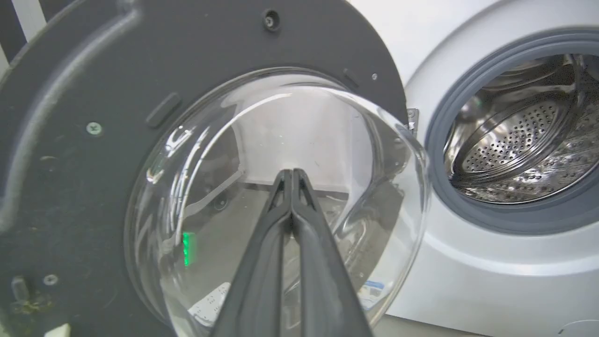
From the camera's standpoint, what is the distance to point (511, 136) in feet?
2.01

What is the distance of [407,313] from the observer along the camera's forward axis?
1.822 feet

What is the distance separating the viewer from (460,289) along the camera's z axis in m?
0.47

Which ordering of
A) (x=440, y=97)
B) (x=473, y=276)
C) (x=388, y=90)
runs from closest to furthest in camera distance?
(x=388, y=90), (x=440, y=97), (x=473, y=276)

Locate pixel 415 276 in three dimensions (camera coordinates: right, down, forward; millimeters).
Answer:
(261, 248, 498)

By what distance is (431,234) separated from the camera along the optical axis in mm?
458

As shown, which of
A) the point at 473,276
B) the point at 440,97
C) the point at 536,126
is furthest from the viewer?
the point at 536,126

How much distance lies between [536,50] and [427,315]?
577 mm

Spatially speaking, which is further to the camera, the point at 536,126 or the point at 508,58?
the point at 536,126

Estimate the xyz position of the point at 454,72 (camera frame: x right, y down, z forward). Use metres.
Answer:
(0.243, -0.142, 0.344)

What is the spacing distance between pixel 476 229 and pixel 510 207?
0.08m

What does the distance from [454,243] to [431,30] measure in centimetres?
39.7

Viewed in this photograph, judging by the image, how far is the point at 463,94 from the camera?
0.35 m

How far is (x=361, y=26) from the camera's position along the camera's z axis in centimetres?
22.4

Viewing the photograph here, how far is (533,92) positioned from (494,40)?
1.366ft

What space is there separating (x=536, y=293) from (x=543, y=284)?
26mm

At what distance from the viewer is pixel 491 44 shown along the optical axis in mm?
313

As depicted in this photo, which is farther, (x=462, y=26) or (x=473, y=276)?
(x=473, y=276)

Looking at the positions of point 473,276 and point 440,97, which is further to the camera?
point 473,276

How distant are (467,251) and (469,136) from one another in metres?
0.39

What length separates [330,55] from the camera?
0.699 feet

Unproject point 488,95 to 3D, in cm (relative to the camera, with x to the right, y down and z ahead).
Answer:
(53.5, -19.3, 61.5)

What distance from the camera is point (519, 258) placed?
41.7 centimetres
